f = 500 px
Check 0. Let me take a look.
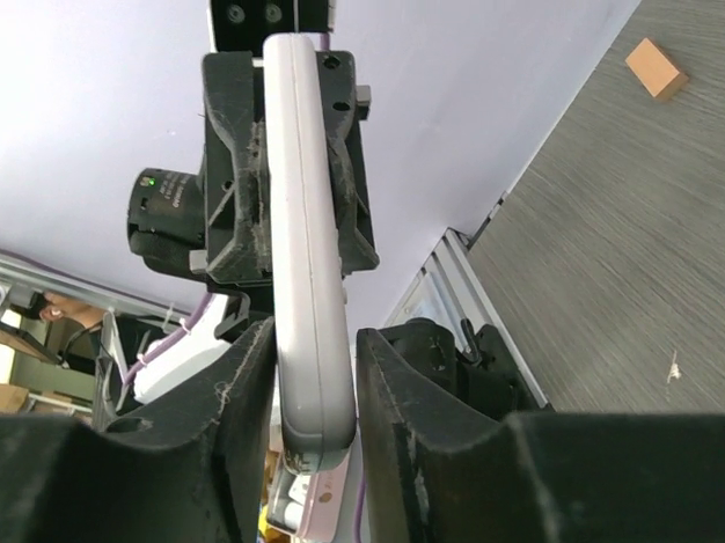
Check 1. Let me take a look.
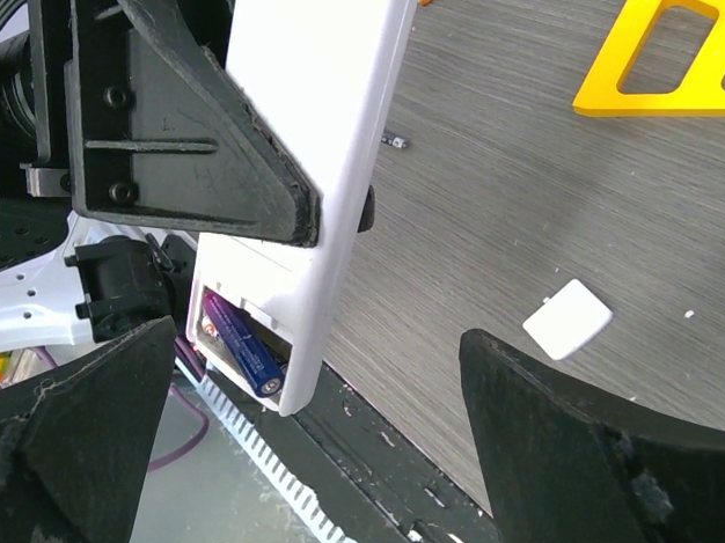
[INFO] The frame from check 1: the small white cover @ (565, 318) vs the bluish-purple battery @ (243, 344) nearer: The bluish-purple battery
